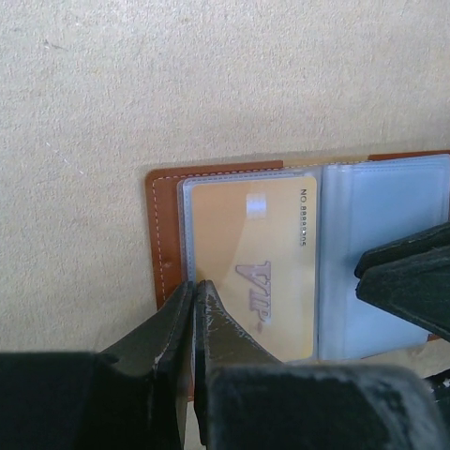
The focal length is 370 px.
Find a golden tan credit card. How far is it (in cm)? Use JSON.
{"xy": [251, 229], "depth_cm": 15.1}
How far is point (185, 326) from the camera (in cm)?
9.8
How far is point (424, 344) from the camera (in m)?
0.212
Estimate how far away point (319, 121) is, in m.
0.165
